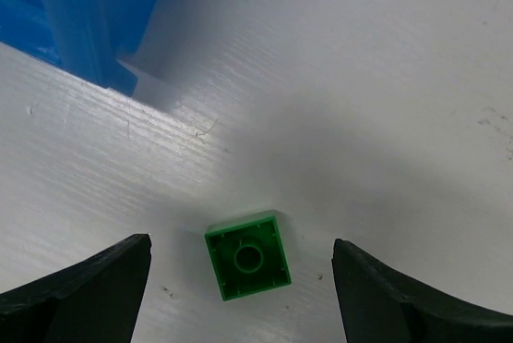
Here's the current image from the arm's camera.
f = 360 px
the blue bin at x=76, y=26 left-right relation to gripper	left
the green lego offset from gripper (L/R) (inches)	0.1 right
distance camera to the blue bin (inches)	4.0
